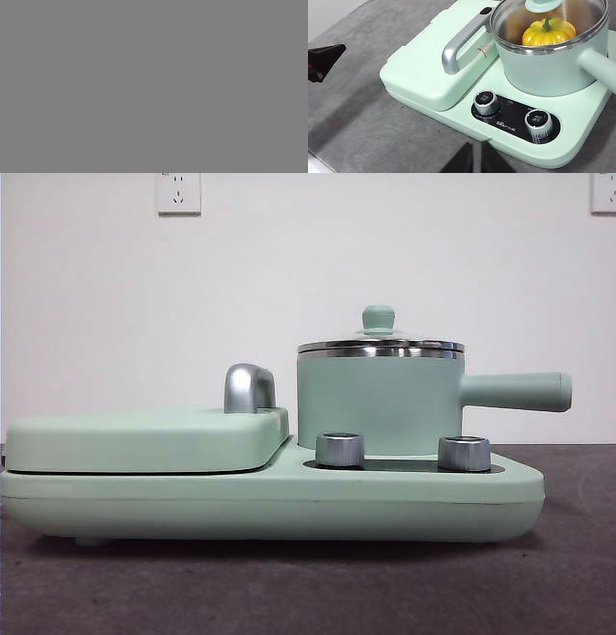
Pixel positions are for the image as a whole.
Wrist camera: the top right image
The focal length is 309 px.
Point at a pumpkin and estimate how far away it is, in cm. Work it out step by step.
Position in the image: (548, 33)
Edges: (522, 33), (575, 28)
Size in the image = √((575 − 522)² + (33 − 28)²) = 53 px
Real size ≈ 7.6 cm
Distance from the camera = focal length × real size / size in the image = 309 × 7.6 / 53 = 44.3 cm
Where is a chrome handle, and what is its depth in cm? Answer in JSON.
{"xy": [459, 45], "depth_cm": 45.9}
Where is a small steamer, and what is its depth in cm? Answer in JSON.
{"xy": [552, 69], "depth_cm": 38.9}
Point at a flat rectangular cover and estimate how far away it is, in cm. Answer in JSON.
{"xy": [422, 66], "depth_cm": 50.9}
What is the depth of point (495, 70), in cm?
49.7
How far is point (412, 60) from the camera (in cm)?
53.4
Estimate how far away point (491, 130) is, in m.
0.415
